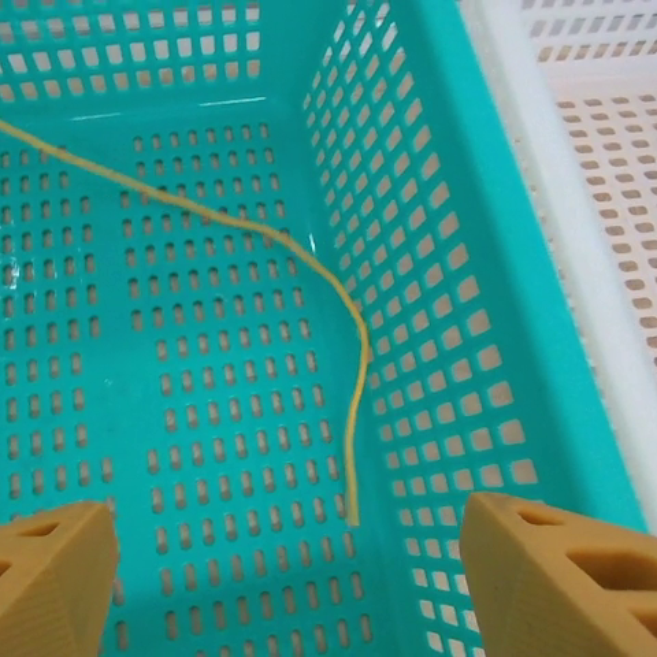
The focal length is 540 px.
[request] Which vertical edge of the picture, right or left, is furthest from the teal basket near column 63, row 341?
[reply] Right.
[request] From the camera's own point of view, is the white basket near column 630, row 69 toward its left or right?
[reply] Right.
